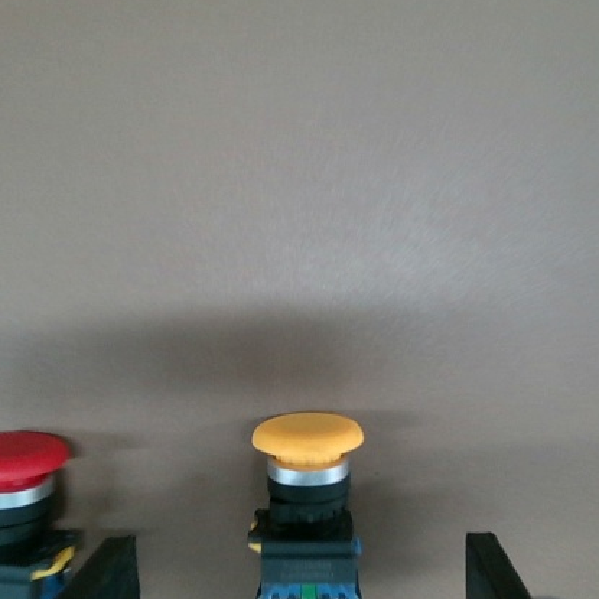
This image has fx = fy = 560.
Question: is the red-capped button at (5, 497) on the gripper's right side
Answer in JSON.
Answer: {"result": false}

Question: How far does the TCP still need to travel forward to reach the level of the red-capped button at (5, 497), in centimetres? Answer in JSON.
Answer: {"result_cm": 2.7}

